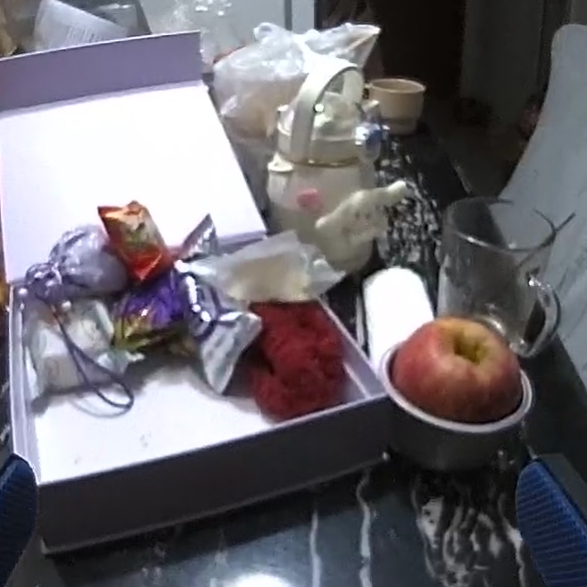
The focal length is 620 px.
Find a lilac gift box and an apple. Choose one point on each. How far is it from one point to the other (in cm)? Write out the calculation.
Lilac gift box: at (97, 125), depth ≈ 57.6 cm
Apple: at (454, 370), depth ≈ 33.4 cm
Difference across the image ≈ 34.0 cm
Depth difference = 57.6 − 33.4 = 24.2 cm
Total distance = √(difference across the image² + depth difference²) = √(34.0² + 24.2²) = 41.7 cm
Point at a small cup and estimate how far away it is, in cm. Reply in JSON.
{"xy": [398, 98], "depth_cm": 90.4}
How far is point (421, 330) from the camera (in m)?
0.366
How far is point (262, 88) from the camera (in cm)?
59.6
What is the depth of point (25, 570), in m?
0.306
